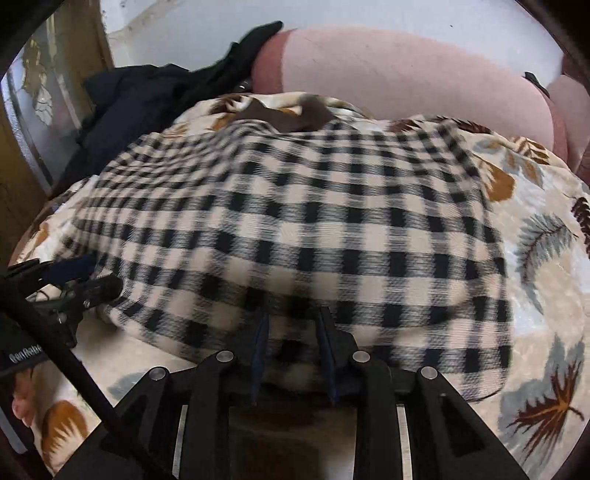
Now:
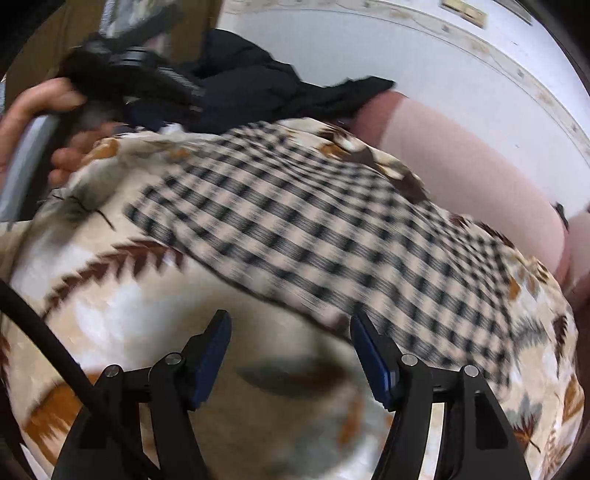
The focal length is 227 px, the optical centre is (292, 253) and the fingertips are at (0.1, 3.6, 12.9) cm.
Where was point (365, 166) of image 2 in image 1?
[238, 121]
